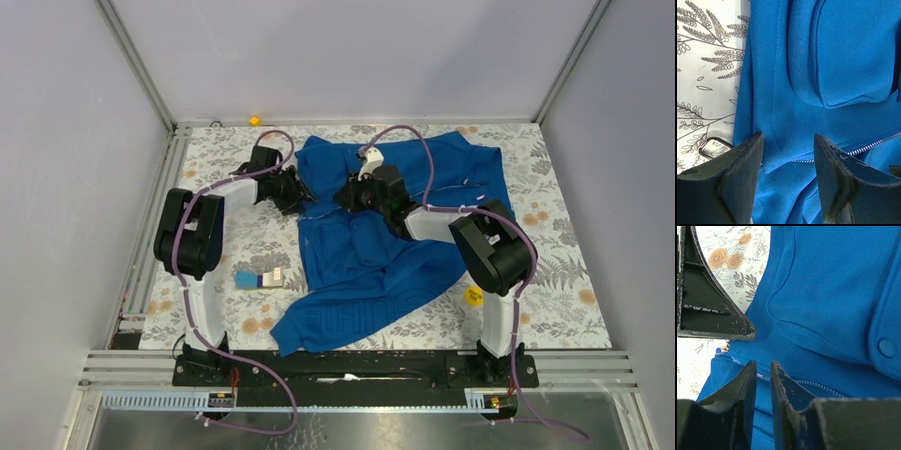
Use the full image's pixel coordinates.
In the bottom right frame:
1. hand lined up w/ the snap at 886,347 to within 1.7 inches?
no
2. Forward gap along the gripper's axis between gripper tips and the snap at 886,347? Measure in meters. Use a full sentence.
In the gripper's forward direction, the gap from the tips to the snap at 886,347 measures 0.010 meters.
